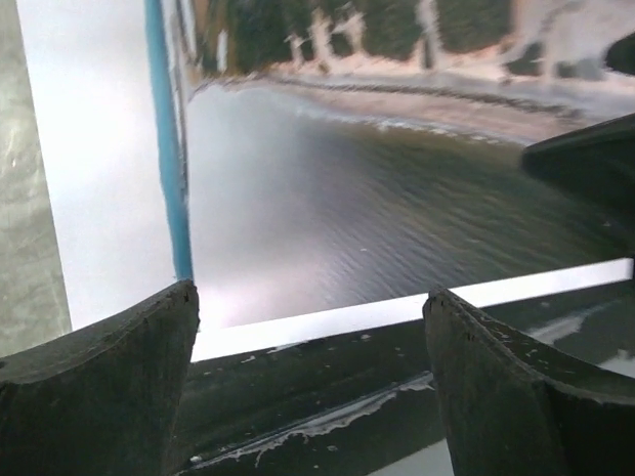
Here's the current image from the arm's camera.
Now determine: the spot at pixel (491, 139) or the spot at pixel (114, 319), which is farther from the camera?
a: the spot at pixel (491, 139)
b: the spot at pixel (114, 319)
a
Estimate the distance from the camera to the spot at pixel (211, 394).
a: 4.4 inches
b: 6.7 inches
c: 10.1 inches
c
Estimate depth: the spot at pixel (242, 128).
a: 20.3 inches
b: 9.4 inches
b
